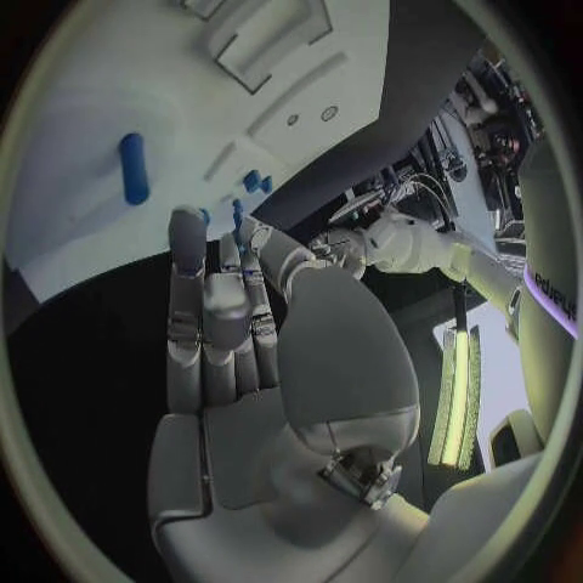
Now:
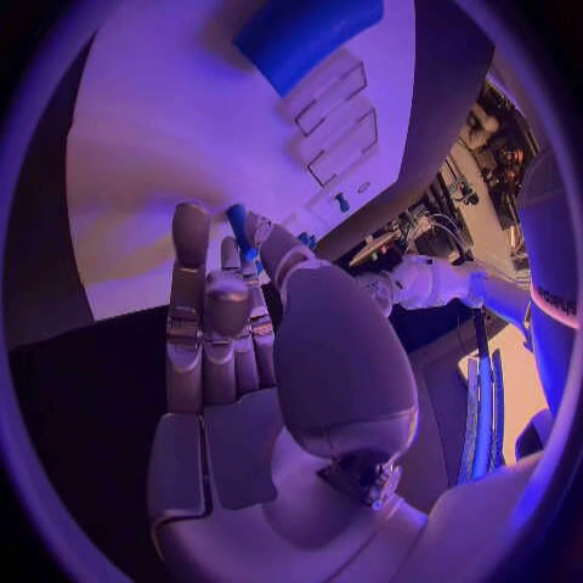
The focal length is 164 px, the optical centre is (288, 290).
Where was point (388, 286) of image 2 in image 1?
[361, 244]
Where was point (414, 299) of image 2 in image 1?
[390, 261]
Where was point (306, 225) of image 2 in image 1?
[255, 160]
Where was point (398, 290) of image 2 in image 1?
[373, 249]
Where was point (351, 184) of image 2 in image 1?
[311, 107]
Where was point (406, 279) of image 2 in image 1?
[382, 238]
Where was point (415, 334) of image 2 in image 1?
[393, 297]
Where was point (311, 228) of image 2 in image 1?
[264, 166]
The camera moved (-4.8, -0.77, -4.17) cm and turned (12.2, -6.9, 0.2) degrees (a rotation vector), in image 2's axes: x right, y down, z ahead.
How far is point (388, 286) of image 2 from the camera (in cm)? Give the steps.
In image 1: (361, 244)
Lens distortion: too large to triangulate
Estimated depth: about 33.7 cm
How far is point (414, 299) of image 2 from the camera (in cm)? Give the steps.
In image 1: (390, 261)
Lens distortion: too large to triangulate
Estimated depth: about 32.6 cm
